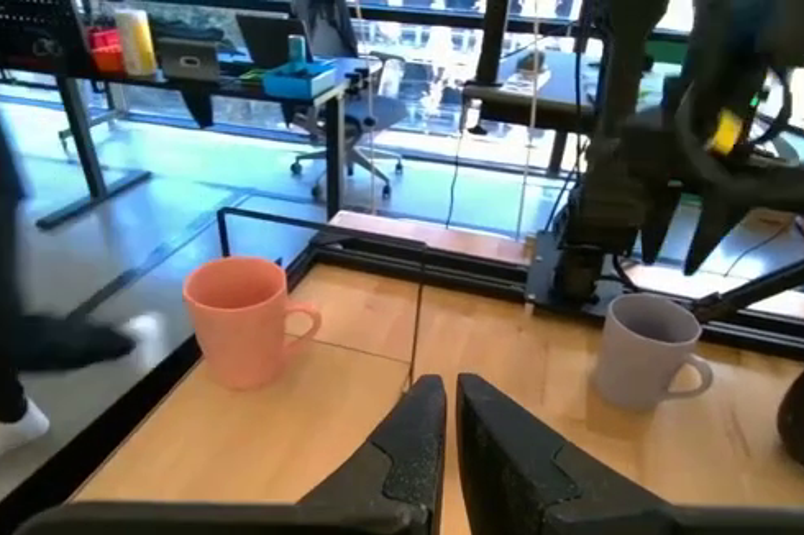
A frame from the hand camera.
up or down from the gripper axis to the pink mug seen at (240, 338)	down
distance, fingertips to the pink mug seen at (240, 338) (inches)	15.2
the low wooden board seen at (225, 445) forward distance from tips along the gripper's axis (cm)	28.2
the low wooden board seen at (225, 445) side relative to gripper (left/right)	left
